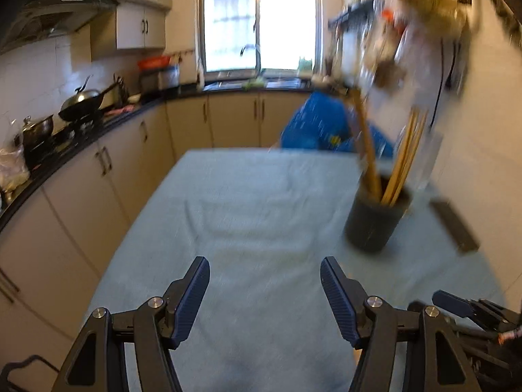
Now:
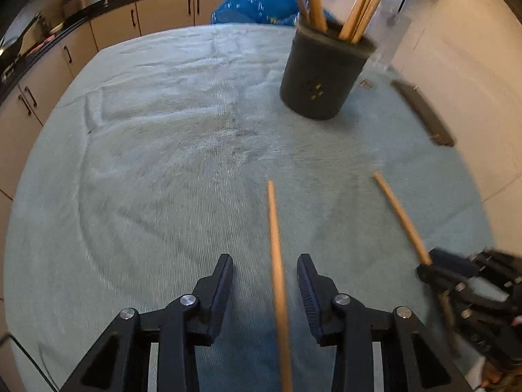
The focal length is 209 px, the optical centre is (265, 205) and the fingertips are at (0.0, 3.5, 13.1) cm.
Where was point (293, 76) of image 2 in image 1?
[354, 225]
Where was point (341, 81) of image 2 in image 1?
[386, 229]
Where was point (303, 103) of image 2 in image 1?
[361, 241]
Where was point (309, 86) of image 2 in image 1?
[365, 231]
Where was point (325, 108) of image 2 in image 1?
[375, 246]
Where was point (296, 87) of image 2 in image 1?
[356, 232]
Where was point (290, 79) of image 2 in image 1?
[351, 226]
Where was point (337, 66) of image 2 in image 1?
[382, 221]
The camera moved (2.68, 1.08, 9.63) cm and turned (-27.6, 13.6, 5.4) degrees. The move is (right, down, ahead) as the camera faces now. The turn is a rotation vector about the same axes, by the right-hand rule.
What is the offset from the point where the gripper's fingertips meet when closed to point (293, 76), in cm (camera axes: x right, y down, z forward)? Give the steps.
Match in image 1: (354, 225)
Lens distortion: too large to triangulate
Estimated depth: about 18.2 cm
Right of the camera: about 2.9 cm
Down from the camera: about -13.1 cm
Offset = (right, down, depth) - fingertips = (2.9, -13.1, 18.2) - (0.0, 3.5, 13.1) = (2.9, -16.6, 5.1) cm
Is that point where the fingertips would close? no
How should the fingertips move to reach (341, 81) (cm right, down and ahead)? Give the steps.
Match in image 1: (386, 229)
Lens distortion: too large to triangulate
Estimated depth: about 16.6 cm
Right of the camera: about 7.3 cm
Down from the camera: about -11.9 cm
Offset = (right, down, depth) - fingertips = (7.3, -11.9, 16.6) - (0.0, 3.5, 13.1) = (7.3, -15.4, 3.5) cm
Is that point where the fingertips would close? no
